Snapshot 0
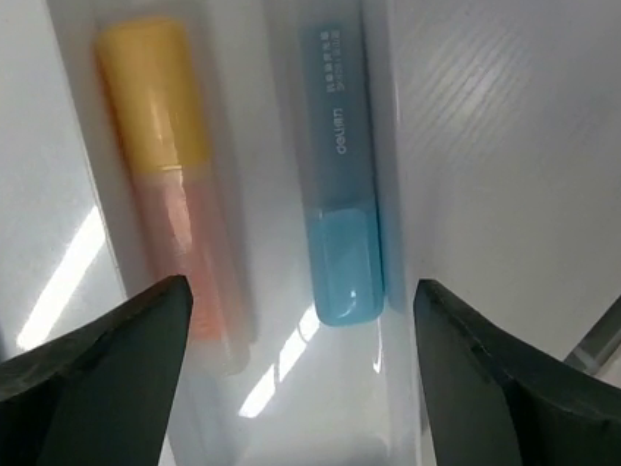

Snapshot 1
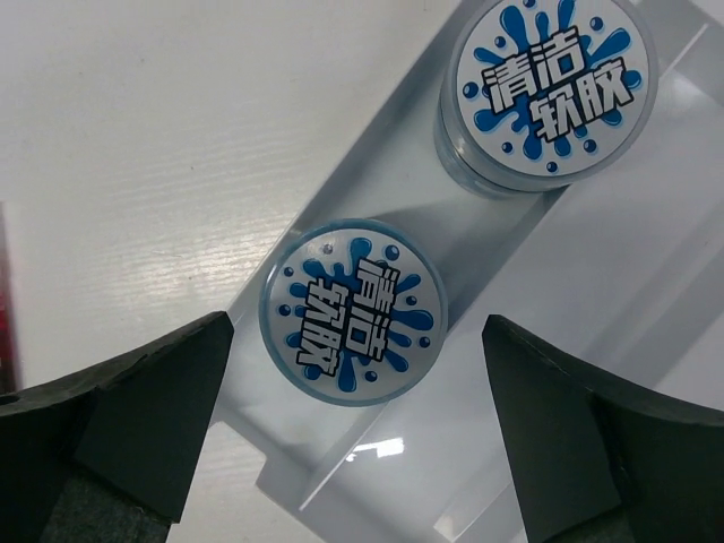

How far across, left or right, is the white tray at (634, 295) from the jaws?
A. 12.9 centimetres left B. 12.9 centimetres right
B.
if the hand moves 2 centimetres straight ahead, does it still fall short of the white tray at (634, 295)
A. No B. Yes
B.
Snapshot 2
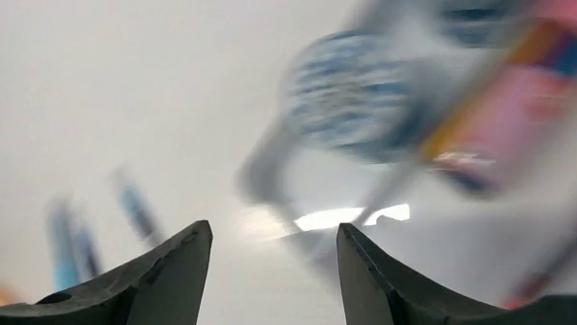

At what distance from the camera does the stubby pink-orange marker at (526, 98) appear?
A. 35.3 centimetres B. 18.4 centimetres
B.
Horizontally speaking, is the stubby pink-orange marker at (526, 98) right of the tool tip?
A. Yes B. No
A.
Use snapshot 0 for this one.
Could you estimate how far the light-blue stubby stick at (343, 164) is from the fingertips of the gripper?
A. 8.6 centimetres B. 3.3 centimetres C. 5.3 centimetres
C.
